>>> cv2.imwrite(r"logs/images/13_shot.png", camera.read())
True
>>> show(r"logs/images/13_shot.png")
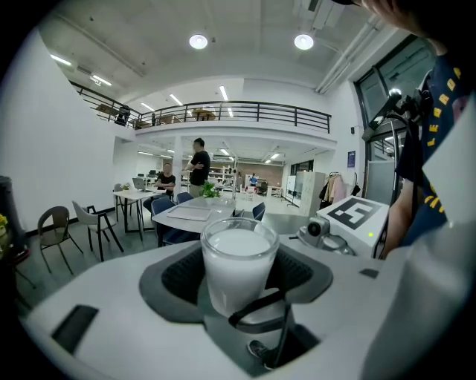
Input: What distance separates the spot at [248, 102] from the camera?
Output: Maybe 10.8 feet.
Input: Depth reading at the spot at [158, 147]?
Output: Approximately 17.1 feet.
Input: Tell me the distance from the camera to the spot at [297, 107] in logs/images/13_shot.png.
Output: Close to 10.3 feet.
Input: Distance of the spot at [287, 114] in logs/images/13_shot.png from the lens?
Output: It's roughly 10.7 feet from the lens.
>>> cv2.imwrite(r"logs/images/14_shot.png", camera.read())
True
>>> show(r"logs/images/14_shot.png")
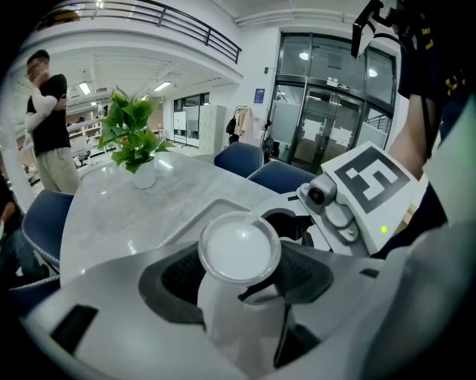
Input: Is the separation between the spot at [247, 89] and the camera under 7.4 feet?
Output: No.
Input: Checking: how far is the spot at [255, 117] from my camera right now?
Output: I'd say 9.4 feet.
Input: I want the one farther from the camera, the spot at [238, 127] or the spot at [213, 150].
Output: The spot at [213, 150] is the more distant one.
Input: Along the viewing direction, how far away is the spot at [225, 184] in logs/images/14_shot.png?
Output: Roughly 1.4 feet.
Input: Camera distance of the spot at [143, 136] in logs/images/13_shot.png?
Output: Its depth is about 12.0 feet.
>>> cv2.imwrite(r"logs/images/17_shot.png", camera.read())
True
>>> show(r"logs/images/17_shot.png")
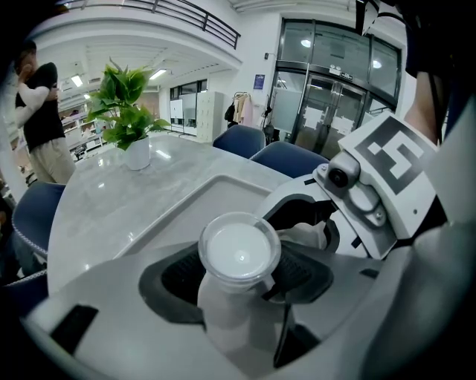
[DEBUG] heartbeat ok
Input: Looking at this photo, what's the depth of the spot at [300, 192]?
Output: Its depth is about 0.4 feet.
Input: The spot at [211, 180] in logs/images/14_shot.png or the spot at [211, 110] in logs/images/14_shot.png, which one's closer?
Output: The spot at [211, 180] in logs/images/14_shot.png is nearer.
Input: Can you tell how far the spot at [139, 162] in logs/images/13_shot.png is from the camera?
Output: Looks like 19.6 feet.
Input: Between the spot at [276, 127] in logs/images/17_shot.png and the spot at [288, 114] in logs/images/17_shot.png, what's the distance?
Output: Looks like 1.6 feet.
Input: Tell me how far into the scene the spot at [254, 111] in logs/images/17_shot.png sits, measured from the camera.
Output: Looks like 9.5 feet.
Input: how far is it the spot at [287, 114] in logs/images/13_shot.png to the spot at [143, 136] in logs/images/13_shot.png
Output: Estimated: 18.7 feet.
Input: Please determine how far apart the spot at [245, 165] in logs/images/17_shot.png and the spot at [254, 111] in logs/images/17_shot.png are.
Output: My estimate is 10.8 feet.
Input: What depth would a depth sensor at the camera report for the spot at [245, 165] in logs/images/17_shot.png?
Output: It's 1.4 feet away.
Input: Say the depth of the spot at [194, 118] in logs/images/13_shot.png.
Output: 12.3 feet.
